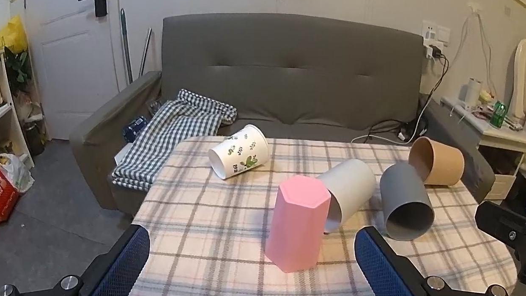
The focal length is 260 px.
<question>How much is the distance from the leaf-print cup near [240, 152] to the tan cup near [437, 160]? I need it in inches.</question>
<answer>About 13.2 in</answer>
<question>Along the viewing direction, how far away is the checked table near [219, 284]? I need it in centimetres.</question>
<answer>About 25.8 cm</answer>
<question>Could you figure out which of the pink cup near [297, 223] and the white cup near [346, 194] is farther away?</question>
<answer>The white cup</answer>
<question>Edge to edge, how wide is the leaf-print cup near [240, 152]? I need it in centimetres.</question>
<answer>About 6.1 cm</answer>
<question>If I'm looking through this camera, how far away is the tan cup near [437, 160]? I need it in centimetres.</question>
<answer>About 35.8 cm</answer>
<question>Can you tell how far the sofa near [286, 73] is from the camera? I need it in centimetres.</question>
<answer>About 102.3 cm</answer>
